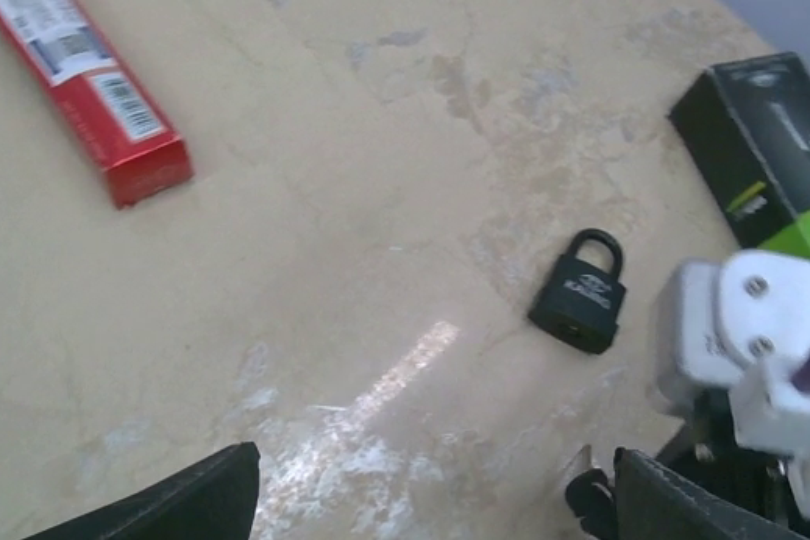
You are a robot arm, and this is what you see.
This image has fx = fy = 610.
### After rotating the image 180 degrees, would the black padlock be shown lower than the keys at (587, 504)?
Yes

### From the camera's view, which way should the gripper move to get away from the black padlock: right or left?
Left

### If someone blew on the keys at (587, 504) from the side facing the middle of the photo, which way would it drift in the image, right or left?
Right

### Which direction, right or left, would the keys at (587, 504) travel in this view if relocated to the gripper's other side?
Left

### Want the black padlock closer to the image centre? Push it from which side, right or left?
Right

